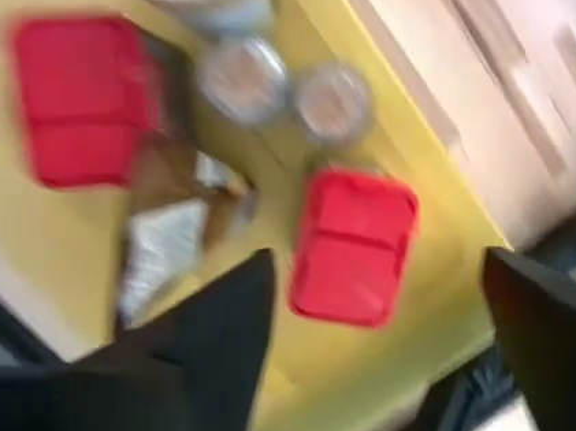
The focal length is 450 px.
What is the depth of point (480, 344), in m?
0.22
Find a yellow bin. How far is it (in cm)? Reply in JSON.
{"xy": [345, 372], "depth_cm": 28.7}
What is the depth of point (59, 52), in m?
0.16
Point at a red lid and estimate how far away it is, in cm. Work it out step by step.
Position in the image: (360, 207)
Endpoints: (338, 321), (368, 176)
Apparent size = √((368 − 338)² + (321 − 176)²) = 148 px
Real size ≈ 6.3 cm
Distance = focal length × real size ÷ apparent size = 450 × 6.3 ÷ 148 = 19.2 cm
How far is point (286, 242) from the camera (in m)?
0.27
